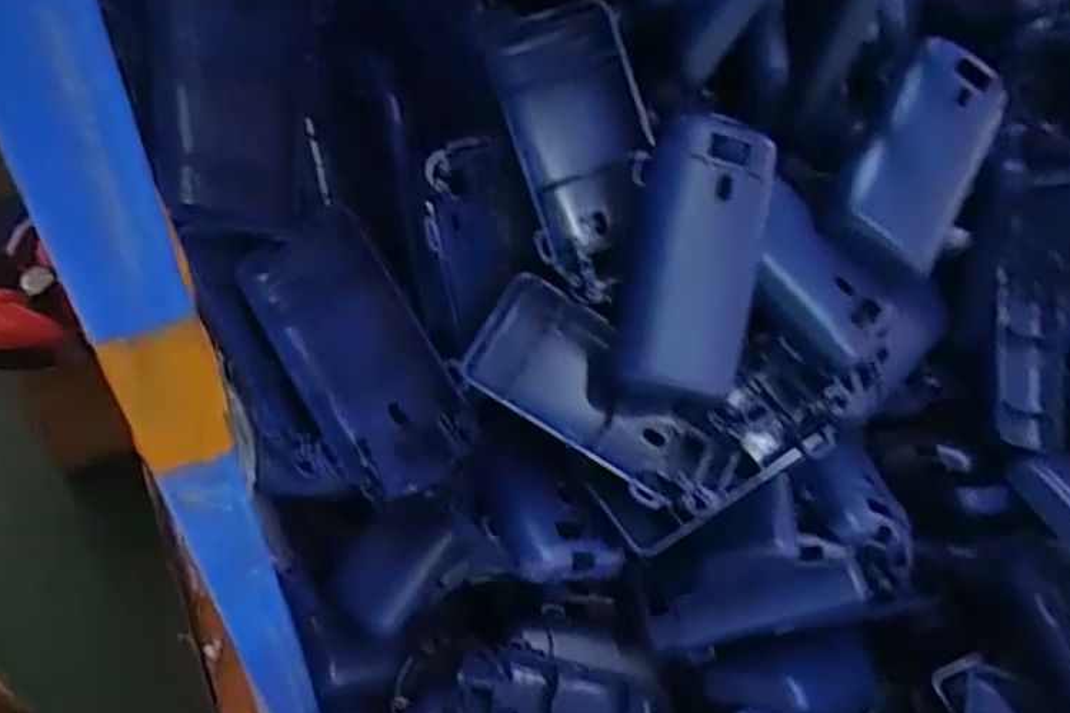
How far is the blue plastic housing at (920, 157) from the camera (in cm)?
29.5
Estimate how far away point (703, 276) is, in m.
0.262
